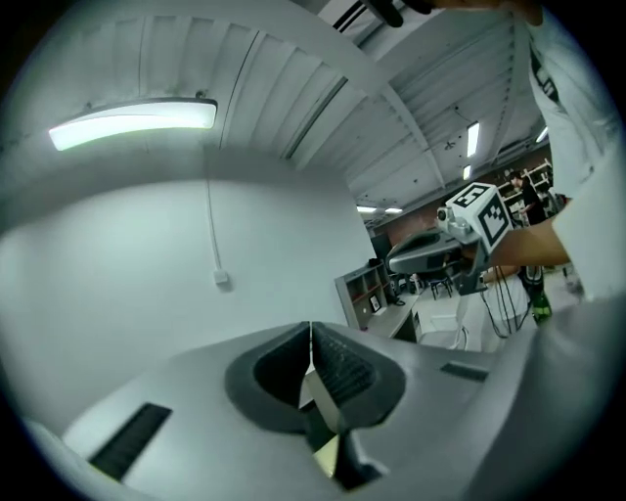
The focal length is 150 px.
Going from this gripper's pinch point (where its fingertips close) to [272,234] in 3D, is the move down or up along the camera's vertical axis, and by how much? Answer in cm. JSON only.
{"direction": "up", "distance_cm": 17.9}

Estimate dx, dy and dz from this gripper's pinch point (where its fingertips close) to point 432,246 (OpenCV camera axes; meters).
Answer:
(0.162, -0.058, 0.066)

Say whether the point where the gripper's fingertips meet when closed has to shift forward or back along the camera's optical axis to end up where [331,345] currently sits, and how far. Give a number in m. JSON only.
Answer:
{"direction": "back", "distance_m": 0.022}

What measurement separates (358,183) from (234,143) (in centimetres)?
241.3

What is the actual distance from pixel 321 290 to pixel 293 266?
0.338 meters

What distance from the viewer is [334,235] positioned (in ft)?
5.341

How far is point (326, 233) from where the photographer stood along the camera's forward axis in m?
1.568

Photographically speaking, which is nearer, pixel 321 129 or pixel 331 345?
pixel 331 345

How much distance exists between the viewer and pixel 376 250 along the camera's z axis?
7.363ft

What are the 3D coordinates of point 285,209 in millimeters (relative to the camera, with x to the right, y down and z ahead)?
(-261, -371, 1346)

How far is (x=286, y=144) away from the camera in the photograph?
4.517 feet

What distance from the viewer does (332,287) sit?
139.6cm

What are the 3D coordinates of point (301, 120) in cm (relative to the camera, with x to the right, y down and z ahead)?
(-10.6, -122.6, 114.2)

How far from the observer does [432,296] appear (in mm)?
2715

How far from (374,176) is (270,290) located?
112.86 inches

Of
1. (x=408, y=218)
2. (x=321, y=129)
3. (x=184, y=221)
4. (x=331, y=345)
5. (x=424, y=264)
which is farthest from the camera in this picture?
(x=408, y=218)

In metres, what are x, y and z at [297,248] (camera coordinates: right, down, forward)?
(-0.134, -0.012, 1.305)

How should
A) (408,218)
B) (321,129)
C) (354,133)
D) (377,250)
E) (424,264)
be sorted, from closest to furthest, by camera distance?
(424,264)
(321,129)
(354,133)
(377,250)
(408,218)

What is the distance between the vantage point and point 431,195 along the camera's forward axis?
4.572 metres

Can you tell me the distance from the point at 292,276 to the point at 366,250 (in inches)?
45.64

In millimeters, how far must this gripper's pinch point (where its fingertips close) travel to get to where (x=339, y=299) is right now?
1402

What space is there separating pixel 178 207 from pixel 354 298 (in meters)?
1.671

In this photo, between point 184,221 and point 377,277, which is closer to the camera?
point 184,221

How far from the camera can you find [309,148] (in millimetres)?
1394

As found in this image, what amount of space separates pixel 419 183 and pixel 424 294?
3.076m

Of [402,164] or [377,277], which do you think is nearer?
[377,277]

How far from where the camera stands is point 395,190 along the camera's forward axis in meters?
3.649
